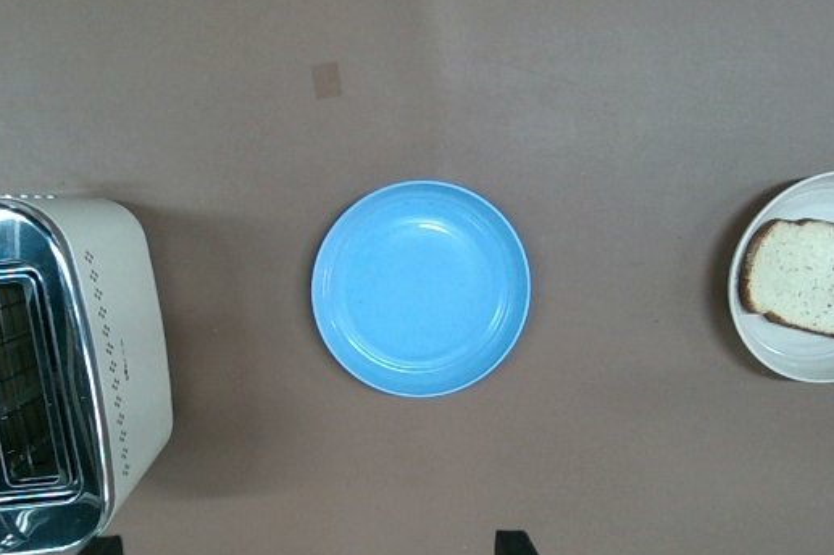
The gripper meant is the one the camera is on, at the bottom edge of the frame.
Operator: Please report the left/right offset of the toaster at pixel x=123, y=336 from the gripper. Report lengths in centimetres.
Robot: About 16.4 centimetres to the left, I think.
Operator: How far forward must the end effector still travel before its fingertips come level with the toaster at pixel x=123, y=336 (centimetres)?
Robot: 30.8 centimetres from the fingertips.
